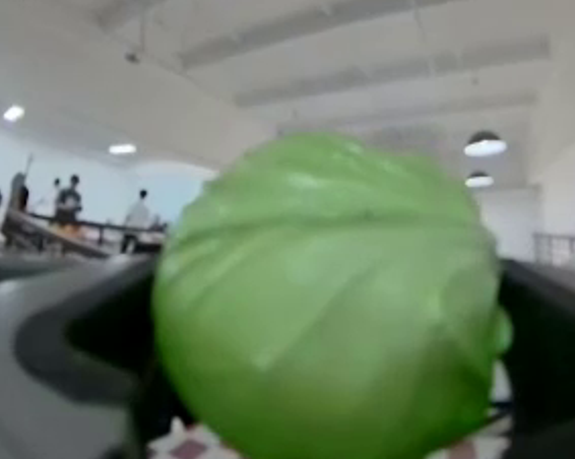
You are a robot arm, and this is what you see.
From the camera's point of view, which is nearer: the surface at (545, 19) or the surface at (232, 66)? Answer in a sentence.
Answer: I'd say the surface at (545, 19).
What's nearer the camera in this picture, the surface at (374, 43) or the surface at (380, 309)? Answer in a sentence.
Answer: That's the surface at (380, 309).
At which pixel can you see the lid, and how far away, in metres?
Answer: I can't tell, because I don't see any lid.
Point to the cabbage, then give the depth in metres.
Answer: (330, 305), 0.08m
